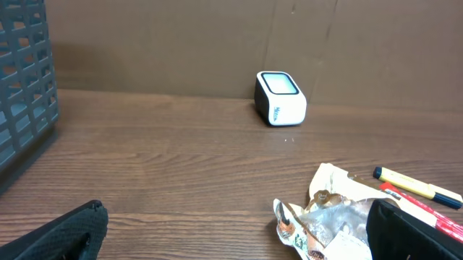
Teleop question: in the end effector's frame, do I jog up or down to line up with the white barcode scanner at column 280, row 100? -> Down.
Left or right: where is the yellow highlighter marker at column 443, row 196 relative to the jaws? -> Right.
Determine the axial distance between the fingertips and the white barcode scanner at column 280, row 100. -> 39.4 cm.
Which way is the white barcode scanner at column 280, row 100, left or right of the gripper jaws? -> Right.
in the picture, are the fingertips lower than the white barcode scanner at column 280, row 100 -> Yes.
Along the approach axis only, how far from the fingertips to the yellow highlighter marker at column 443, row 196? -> 20.1 cm.
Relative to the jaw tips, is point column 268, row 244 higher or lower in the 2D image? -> Lower.
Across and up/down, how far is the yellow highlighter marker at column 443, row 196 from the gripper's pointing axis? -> Right 31.6 cm; down 17.0 cm.
